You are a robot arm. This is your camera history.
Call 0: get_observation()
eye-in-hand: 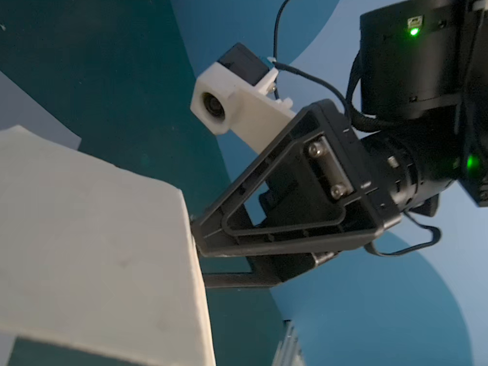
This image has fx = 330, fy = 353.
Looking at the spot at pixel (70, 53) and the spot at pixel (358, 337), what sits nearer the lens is the spot at pixel (70, 53).
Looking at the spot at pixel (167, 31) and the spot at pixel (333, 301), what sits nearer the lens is the spot at pixel (167, 31).
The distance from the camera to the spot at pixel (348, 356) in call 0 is 27 inches.
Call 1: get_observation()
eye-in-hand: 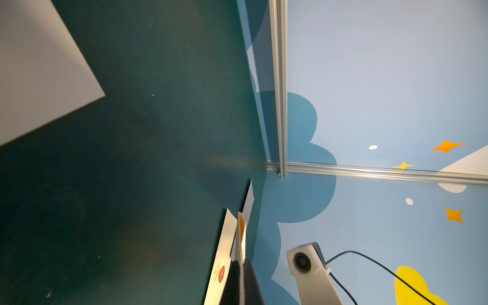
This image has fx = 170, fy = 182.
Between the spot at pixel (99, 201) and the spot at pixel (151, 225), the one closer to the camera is the spot at pixel (99, 201).
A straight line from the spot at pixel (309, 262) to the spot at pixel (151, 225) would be 7 inches long.
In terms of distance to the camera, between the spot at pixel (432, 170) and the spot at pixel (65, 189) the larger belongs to the spot at pixel (432, 170).
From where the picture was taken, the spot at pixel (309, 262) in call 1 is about 8 inches away.
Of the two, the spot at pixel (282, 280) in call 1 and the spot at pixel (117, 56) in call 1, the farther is the spot at pixel (282, 280) in call 1.
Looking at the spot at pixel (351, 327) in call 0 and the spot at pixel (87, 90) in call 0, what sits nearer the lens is the spot at pixel (87, 90) in call 0.
